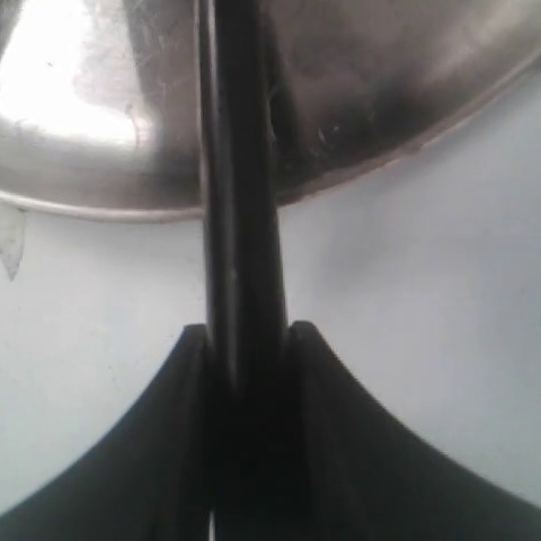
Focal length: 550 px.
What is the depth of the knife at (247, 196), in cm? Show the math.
True size ≈ 1.3 cm
Opposite edges: (204, 198), (273, 195)
Apparent size = √((273 − 204)² + (198 − 195)²) = 69 px
Depth = focal length × true size ÷ apparent size = 550 × 1.3 ÷ 69 = 10.4 cm
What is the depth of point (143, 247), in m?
0.154
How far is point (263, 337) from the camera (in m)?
0.097
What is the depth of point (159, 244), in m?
0.154
